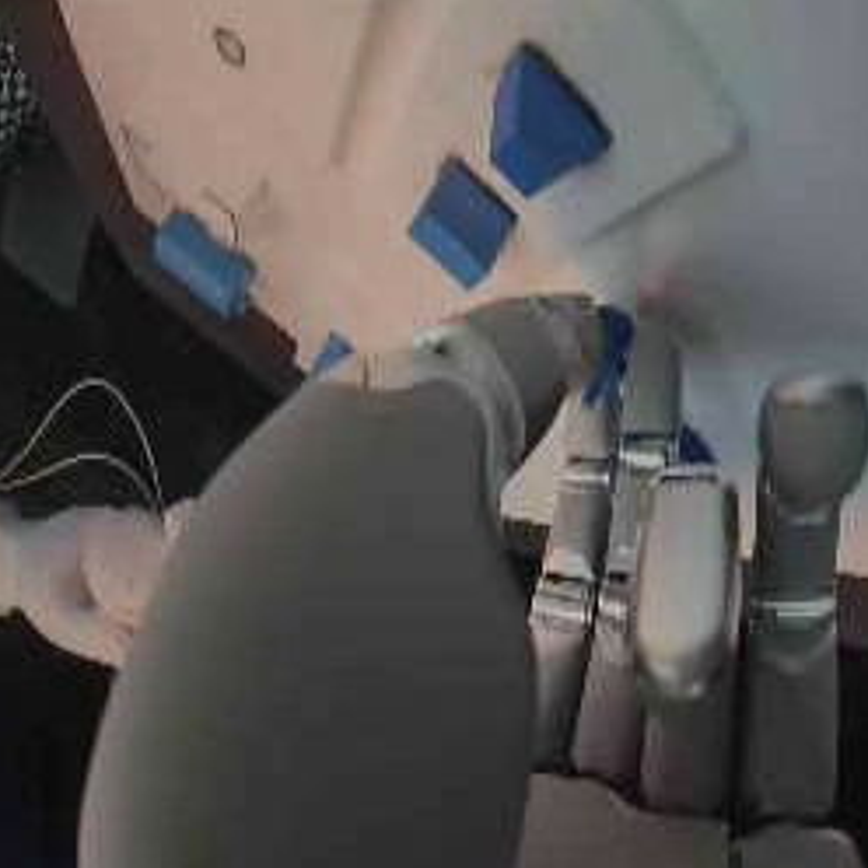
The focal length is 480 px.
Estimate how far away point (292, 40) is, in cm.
9.7
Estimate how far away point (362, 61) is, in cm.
9.7
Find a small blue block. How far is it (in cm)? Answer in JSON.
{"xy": [540, 127], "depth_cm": 7.5}
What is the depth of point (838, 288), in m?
0.08
